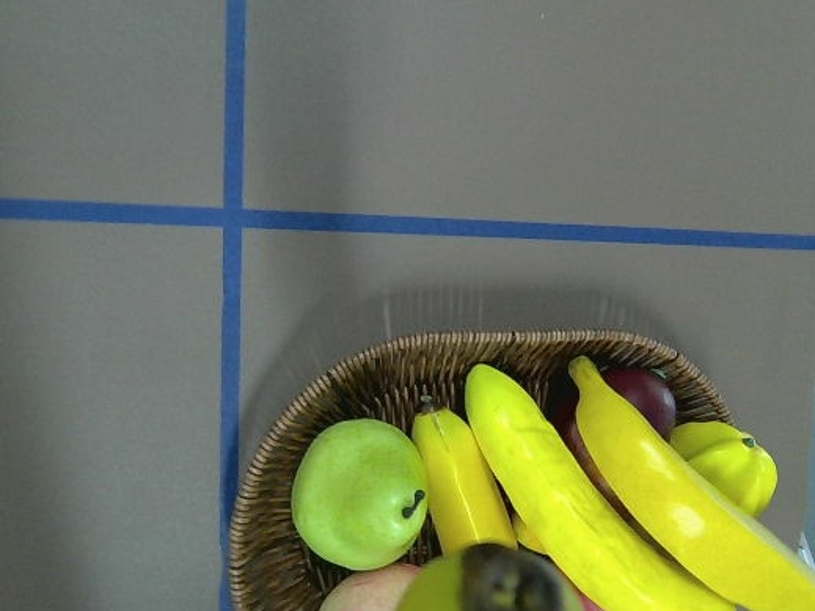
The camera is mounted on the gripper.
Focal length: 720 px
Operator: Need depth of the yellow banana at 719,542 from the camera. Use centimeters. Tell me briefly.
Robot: In this image, the depth of the yellow banana at 719,542 is roughly 33cm.
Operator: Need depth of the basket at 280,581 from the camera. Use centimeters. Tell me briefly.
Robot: In this image, the depth of the basket at 280,581 is roughly 40cm.
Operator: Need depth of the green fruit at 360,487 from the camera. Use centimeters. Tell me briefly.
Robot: In this image, the depth of the green fruit at 360,487 is roughly 35cm.
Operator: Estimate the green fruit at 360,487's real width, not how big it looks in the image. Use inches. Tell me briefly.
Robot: Edge to edge, the green fruit at 360,487 spans 3in.
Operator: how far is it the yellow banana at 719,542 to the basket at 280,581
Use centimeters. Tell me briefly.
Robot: Between the yellow banana at 719,542 and the basket at 280,581, the distance is 23cm.
